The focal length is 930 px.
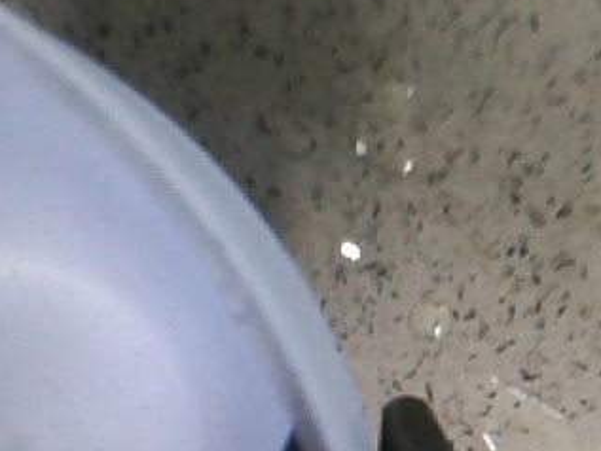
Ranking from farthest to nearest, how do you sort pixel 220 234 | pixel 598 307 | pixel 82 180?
1. pixel 598 307
2. pixel 82 180
3. pixel 220 234

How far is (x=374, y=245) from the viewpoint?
18.5 centimetres

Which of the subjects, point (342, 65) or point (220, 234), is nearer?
point (220, 234)

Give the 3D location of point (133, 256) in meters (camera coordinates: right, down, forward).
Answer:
(-0.026, 0.005, 0.145)

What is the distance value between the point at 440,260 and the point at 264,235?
0.070m

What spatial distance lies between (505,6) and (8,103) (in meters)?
0.097

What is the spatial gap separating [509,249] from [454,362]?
25 mm

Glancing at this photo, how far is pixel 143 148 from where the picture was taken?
113mm

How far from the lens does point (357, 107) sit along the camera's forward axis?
7.31 inches

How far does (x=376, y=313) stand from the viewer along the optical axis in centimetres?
18.6

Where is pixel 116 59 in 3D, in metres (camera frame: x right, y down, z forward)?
(-0.037, -0.034, 0.194)

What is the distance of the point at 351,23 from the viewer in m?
0.186

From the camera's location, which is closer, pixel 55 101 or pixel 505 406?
pixel 55 101

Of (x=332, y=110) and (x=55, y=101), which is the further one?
(x=332, y=110)

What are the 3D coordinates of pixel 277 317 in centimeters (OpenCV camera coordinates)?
(-0.3, 1.0, 10.6)

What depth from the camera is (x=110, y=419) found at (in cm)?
15.5

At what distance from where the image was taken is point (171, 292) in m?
0.146

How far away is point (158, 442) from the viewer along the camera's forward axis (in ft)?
0.503

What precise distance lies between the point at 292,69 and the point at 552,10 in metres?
0.053

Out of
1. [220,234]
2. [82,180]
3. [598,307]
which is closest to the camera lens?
[220,234]

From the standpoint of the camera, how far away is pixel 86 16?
0.640 feet

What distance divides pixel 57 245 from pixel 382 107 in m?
0.070
